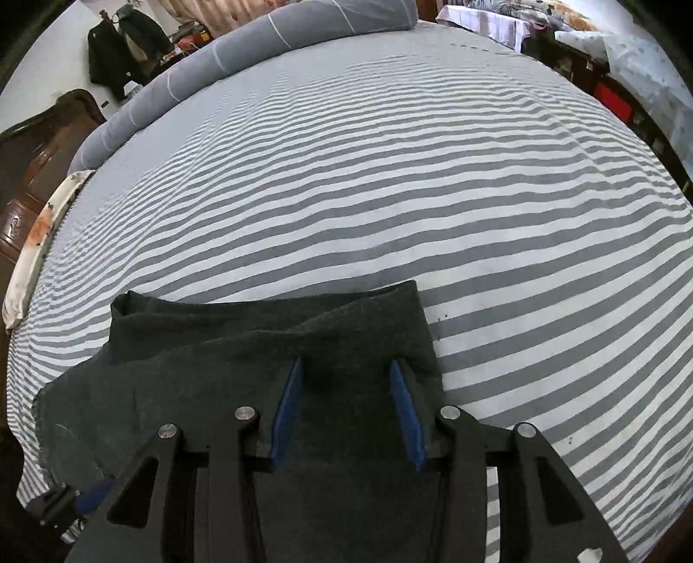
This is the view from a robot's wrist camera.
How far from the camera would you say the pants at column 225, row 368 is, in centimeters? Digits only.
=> 13
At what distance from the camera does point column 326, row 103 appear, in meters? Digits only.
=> 0.26
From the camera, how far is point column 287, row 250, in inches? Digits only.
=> 7
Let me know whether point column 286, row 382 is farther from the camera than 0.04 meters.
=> Yes
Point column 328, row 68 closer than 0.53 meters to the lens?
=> Yes
